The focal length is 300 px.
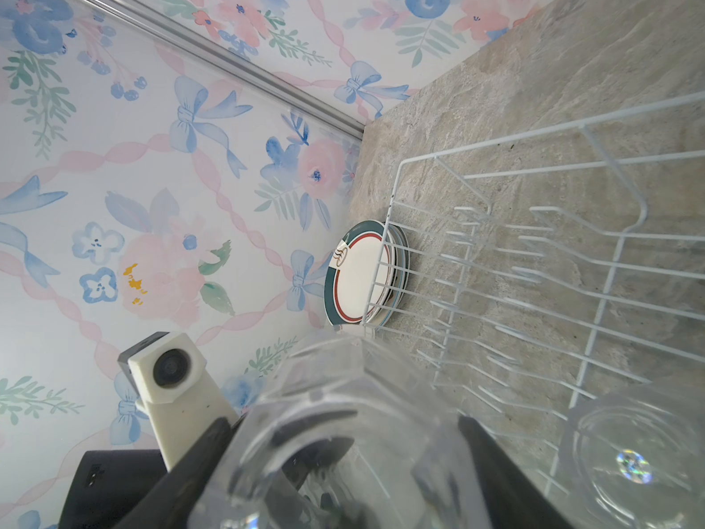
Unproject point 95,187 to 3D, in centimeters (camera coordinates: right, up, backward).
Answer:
(-46.9, 13.1, -53.0)

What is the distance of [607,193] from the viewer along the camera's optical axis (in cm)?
29.0

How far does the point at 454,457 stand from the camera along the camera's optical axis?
84mm

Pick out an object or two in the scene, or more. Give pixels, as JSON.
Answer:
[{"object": "clear glass cup", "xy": [345, 454]}]

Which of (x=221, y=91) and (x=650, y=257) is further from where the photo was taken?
(x=221, y=91)

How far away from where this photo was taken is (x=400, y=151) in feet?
1.993

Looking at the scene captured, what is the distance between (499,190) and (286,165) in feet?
1.634

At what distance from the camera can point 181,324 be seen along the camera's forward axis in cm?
60.8

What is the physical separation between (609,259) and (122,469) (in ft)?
1.414

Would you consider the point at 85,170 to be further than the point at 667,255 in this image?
Yes

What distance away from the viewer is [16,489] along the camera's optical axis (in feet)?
1.624

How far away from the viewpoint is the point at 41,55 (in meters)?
0.495

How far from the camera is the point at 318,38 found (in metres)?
0.539

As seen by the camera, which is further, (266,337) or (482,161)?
(266,337)

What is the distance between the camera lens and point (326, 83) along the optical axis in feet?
2.143

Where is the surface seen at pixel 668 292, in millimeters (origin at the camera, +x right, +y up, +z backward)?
(246, -20, -241)

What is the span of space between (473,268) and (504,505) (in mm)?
359

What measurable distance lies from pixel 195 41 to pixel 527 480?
78.7 centimetres
